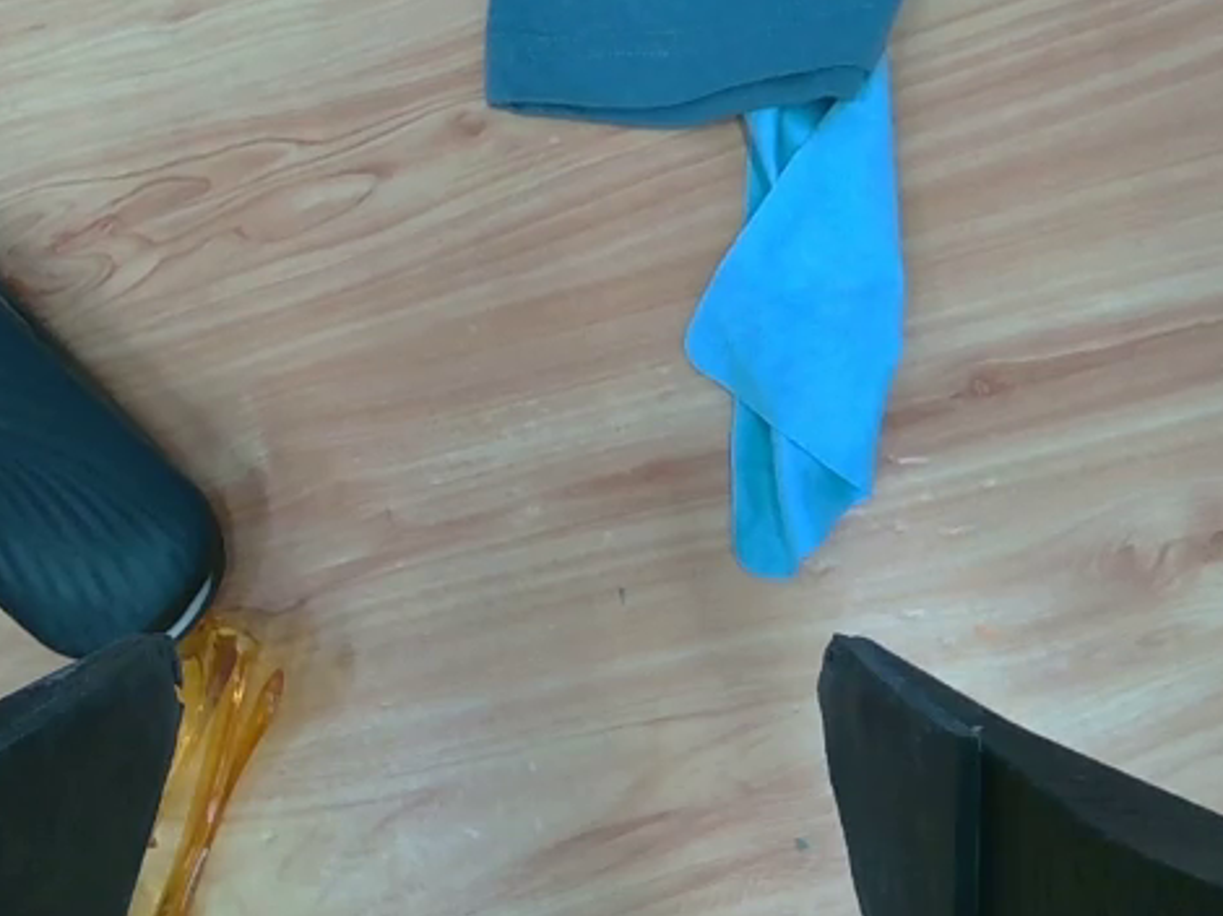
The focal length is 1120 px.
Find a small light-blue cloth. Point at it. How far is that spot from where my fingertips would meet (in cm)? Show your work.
Where the fingertips would meet: pixel (494, 666), depth ≈ 14.9 cm
Small light-blue cloth: pixel (813, 344), depth ≈ 28.7 cm
Ahead = object depth - fingertip depth = 28.7 - 14.9 = 13.8 cm
Right of the fingertips ≈ 7.6 cm
Down from the fingertips ≈ -6.4 cm
Straight-line distance = √(ahead² + right² + down²) = √(13.8² + 7.6² + (-6.4)²) = 17.0 cm
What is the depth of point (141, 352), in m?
0.332
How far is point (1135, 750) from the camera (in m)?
0.286
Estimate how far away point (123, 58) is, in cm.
33.8
